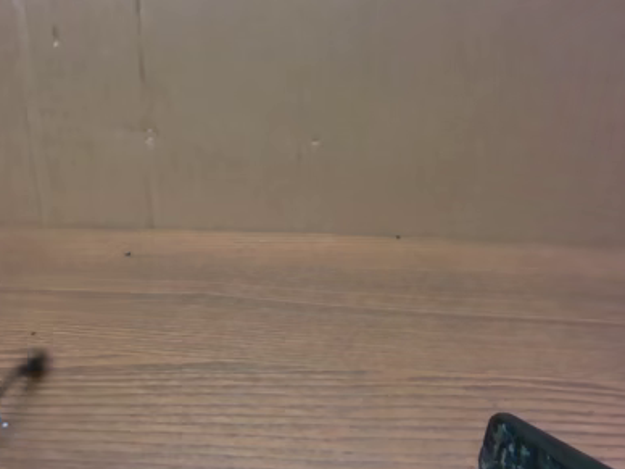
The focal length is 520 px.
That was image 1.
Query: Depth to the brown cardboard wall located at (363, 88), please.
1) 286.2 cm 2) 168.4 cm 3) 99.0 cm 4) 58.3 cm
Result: 4
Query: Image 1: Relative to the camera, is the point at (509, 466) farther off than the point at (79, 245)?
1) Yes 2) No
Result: 2
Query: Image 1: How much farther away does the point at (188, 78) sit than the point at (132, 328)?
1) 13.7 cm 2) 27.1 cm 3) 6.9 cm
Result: 1
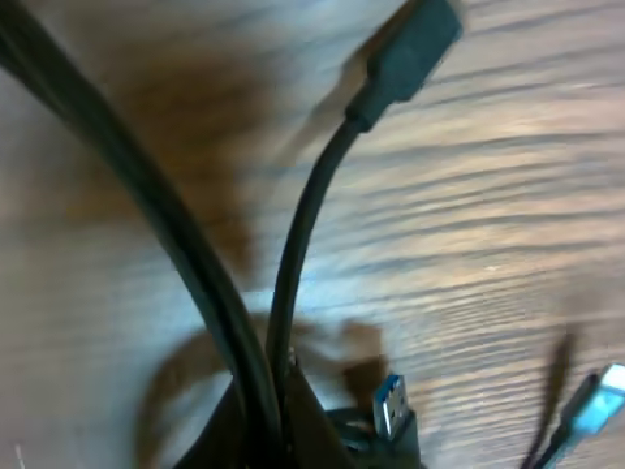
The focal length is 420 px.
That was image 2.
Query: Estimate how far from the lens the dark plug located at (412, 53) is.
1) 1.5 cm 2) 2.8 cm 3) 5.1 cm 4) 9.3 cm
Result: 4
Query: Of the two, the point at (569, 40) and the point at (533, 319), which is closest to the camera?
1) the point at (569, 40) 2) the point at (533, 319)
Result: 1
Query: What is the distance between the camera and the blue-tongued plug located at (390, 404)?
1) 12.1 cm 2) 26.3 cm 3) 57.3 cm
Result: 1
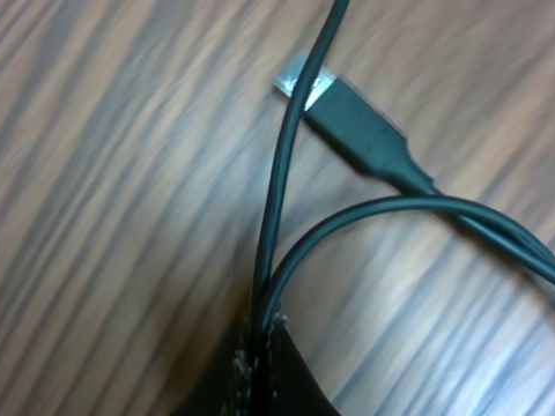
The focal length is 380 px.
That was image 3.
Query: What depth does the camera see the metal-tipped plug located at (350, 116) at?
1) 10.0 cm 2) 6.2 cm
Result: 1
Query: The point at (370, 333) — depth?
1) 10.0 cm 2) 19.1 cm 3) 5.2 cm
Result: 1
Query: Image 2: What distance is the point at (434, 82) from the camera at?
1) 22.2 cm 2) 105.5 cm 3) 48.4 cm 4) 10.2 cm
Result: 4
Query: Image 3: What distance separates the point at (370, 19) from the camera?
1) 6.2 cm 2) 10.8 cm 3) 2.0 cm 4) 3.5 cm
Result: 2
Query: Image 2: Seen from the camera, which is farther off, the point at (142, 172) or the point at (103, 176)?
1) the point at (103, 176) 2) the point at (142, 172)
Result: 1
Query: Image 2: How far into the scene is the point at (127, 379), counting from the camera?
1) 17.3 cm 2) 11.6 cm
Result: 2
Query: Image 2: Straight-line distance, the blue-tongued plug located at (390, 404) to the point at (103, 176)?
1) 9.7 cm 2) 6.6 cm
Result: 1
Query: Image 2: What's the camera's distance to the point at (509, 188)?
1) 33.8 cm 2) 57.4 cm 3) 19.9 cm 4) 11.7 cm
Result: 4
